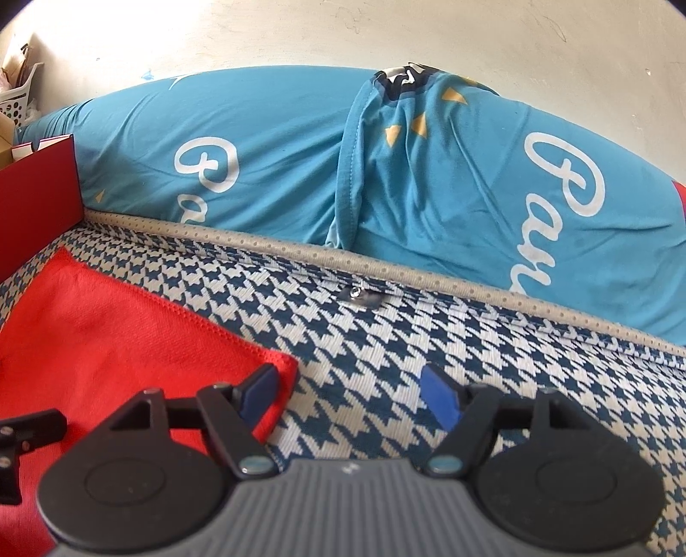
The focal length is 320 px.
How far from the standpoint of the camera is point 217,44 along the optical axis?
27.9 cm

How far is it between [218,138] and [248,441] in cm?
27.8

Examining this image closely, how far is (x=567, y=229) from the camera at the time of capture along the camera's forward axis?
21.0 centimetres

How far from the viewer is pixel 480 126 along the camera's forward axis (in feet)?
0.677

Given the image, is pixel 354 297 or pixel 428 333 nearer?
pixel 428 333

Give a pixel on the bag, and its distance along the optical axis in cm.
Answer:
(107,355), 14.2 cm

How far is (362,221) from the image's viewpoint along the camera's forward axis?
0.245m

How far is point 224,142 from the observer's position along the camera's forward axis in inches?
9.93

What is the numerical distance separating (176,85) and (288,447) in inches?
14.27

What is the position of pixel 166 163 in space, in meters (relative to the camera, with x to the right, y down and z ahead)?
(-0.191, -0.137, 0.270)

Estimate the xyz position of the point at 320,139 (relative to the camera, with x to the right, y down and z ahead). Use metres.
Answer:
(-0.024, -0.125, 0.232)

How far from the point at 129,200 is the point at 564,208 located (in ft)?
1.414

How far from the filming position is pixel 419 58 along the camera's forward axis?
0.252 m

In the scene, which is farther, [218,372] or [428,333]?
[428,333]

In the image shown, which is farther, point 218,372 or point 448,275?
point 448,275

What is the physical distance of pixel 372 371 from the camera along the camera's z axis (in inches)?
6.86

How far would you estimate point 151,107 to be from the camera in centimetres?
25.8

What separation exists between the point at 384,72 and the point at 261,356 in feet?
0.776
